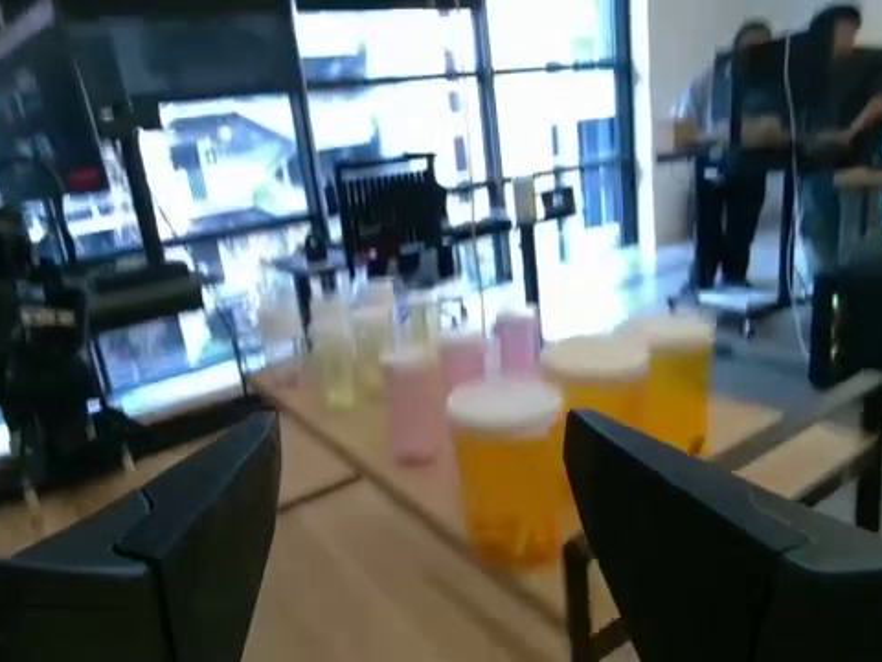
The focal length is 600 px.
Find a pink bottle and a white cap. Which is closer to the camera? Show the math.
Pink bottle: pixel (414, 403), depth ≈ 31.8 cm
White cap: pixel (590, 357), depth ≈ 26.1 cm
Compare the depths: 26.1 < 31.8
Closer to the camera: white cap
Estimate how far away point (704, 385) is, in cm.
27.7
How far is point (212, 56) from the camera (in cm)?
347.8
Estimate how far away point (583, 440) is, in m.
0.099
